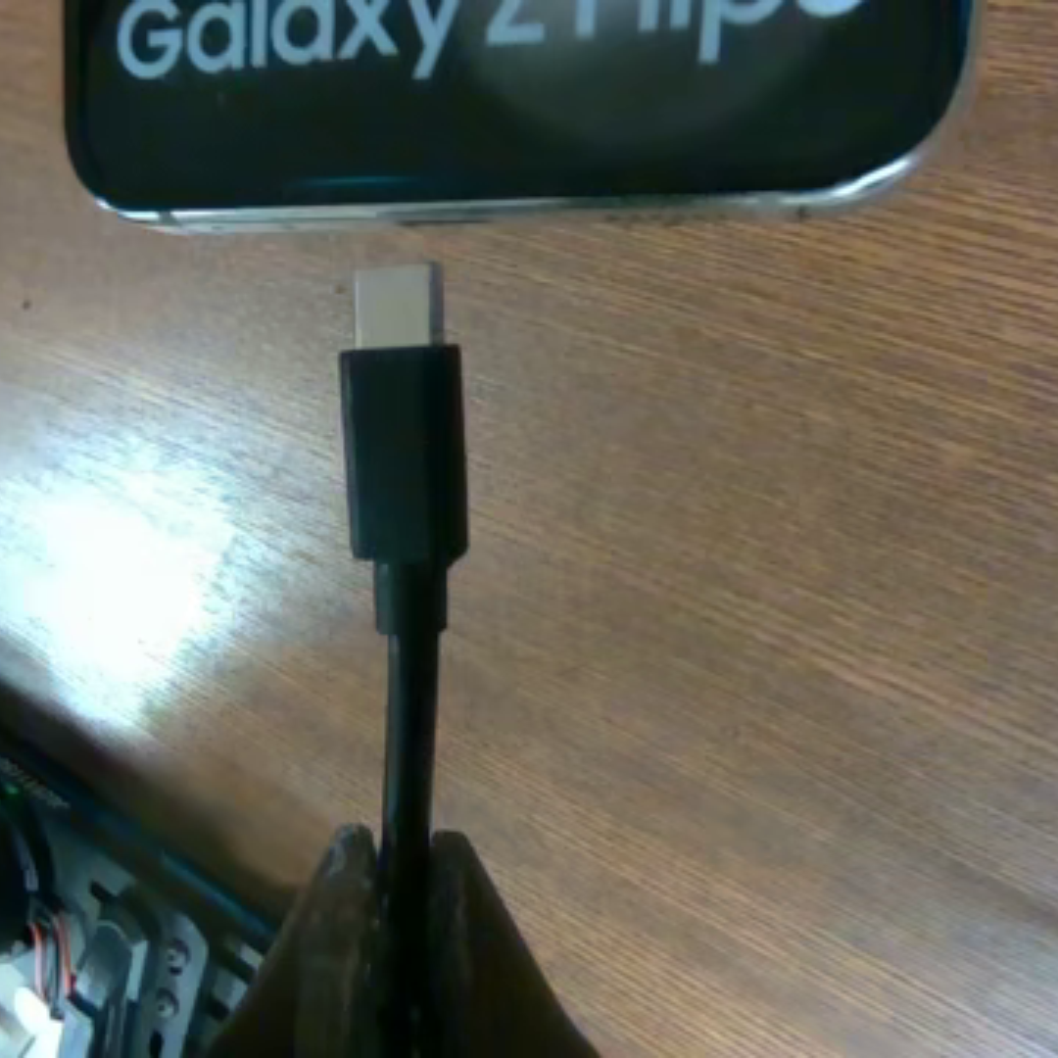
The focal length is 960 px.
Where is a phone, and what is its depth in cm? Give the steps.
Position in the image: (268, 116)
Opposite edges: (69, 116), (947, 116)
Size in the image = 947 − 69 = 878 px
Actual size ≈ 6.8 cm
Distance from the camera = focal length × actual size / size in the image = 960 × 6.8 / 878 = 7.4 cm
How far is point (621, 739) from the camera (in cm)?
25.7
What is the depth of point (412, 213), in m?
0.07
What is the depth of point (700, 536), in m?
0.24
